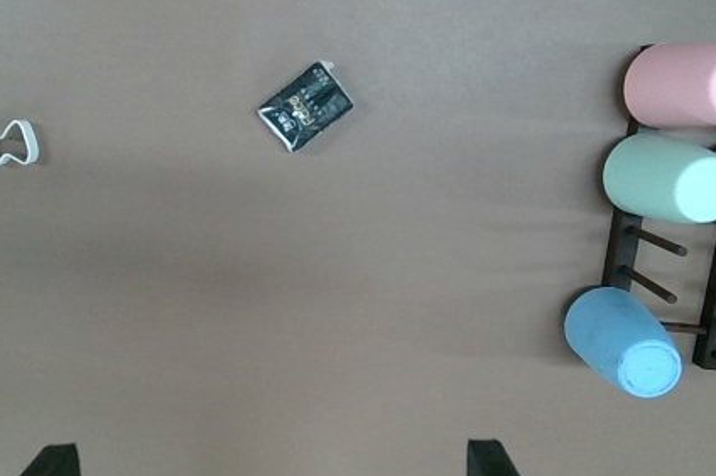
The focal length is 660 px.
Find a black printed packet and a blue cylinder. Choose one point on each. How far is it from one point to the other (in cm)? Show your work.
Black printed packet: at (311, 102), depth ≈ 61.7 cm
Blue cylinder: at (612, 329), depth ≈ 56.6 cm
Offset across the image ≈ 33.3 cm
Depth offset = 61.7 - 56.6 = 5.1 cm
Straight-line distance = sqrt(offset across the image^2 + depth offset^2) = sqrt(33.3^2 + 5.1^2) = 33.7 cm
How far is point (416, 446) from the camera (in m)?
0.695
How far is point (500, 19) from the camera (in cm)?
61.8
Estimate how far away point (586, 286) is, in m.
0.658
